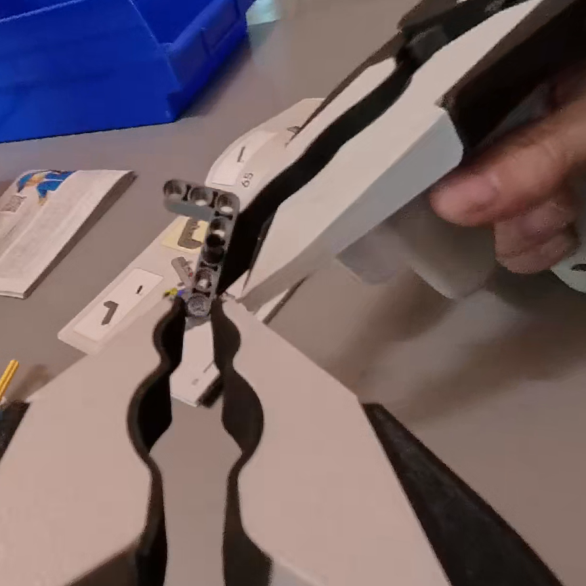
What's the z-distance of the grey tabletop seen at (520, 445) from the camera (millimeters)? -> 188 mm
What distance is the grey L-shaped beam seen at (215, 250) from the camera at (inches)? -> 6.1 in
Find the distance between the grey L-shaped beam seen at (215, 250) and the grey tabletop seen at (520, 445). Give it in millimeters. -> 121 mm
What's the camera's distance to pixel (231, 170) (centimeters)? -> 34.1 cm
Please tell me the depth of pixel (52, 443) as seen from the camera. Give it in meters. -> 0.079 m
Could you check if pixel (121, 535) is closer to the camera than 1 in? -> Nope
